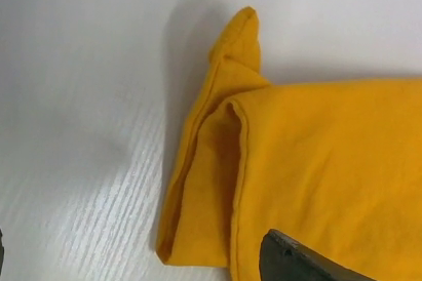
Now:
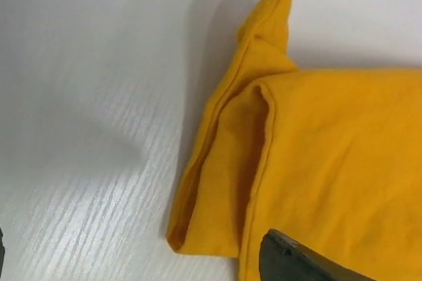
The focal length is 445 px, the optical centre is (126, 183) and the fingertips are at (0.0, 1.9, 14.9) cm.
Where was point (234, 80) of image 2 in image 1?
[208, 98]
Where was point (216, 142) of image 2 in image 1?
[196, 157]
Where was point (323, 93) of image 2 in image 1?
[300, 106]
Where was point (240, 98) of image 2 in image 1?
[215, 115]
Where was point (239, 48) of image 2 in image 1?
[210, 68]
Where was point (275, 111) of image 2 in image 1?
[248, 126]
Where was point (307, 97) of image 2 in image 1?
[280, 112]
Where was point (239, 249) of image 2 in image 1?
[228, 259]
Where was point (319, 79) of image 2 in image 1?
[292, 94]
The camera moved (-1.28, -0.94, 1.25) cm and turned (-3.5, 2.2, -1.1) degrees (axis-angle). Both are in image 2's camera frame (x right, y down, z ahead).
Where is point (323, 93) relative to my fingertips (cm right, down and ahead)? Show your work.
Match in image 1: (300, 106)
Lens distortion: small
With the camera's turn undone = (300, 106) rotated by (3.5, -2.2, 1.1) degrees = (284, 82)
Shift in x = 284 - 323 = -39 px
Pixels from centre = 284 - 126 = 158 px
Depth = (focal length · move right - pixels from centre · move ahead) / shift = (445 · (-1.28) - 158 · 1.25) / (-39) = (-569.6 - 197.5) / (-39) = -767.1 / (-39) = 19.7 cm
Right of the camera = (x - centre x) · depth / focal length = (323 - 126) · 19.7 / 445 = 8.7 cm
Down from the camera = (y - centre y) · depth / focal length = (93 - 183) · 19.7 / 445 = -4.0 cm
From the fingertips = (right, down, depth) - fingertips = (8.7, -4.0, 19.7) - (0.0, 1.9, 14.9) = (8.7, -5.9, 4.8) cm
Between the fingers? no
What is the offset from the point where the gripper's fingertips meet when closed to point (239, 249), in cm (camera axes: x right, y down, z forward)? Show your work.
Match in image 1: (228, 259)
Lens distortion: small
With the camera's turn undone = (228, 259) rotated by (3.5, -2.2, 1.1) degrees = (208, 233)
Shift in x = 208 - 239 = -31 px
Pixels from centre = 208 - 126 = 82 px
Depth = (focal length · move right - pixels from centre · move ahead) / shift = (445 · (-1.28) - 82 · 1.25) / (-31) = (-569.6 - 102.5) / (-31) = -672.1 / (-31) = 21.7 cm
Right of the camera = (x - centre x) · depth / focal length = (239 - 126) · 21.7 / 445 = 5.5 cm
Down from the camera = (y - centre y) · depth / focal length = (249 - 183) · 21.7 / 445 = 3.2 cm
From the fingertips = (right, down, depth) - fingertips = (5.5, 3.2, 21.7) - (0.0, 1.9, 14.9) = (5.5, 1.3, 6.8) cm
Between the fingers? no
